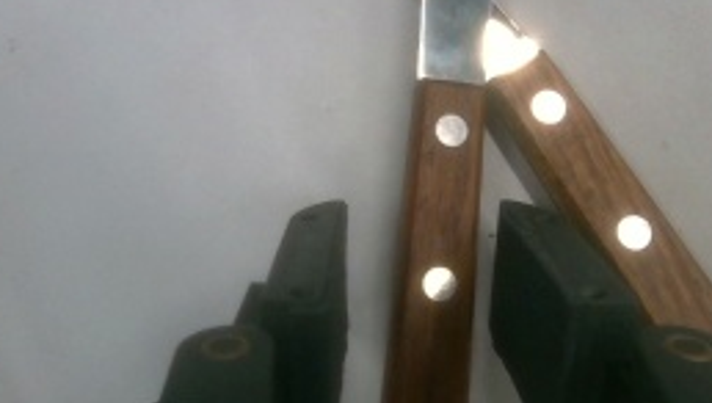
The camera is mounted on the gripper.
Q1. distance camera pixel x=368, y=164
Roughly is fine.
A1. ~12 cm

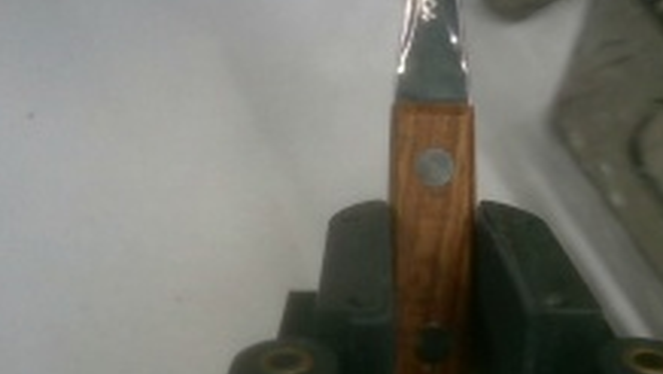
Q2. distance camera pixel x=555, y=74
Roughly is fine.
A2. ~22 cm

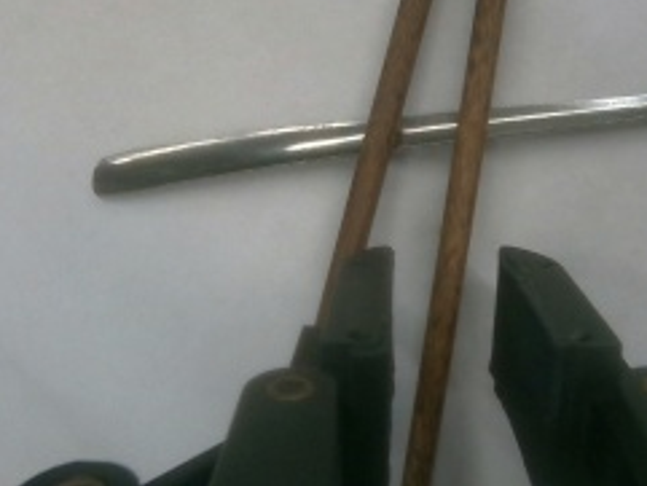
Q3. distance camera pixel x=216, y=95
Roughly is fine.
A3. ~14 cm

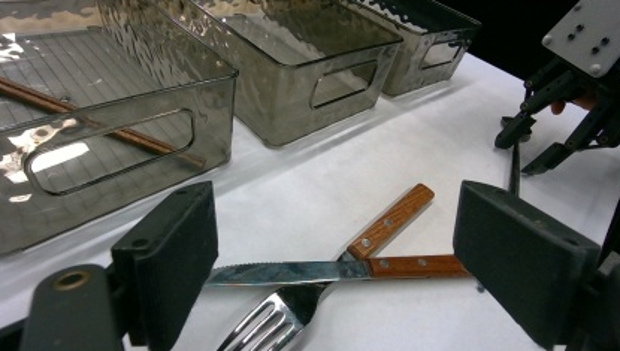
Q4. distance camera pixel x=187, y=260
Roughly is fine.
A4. ~8 cm

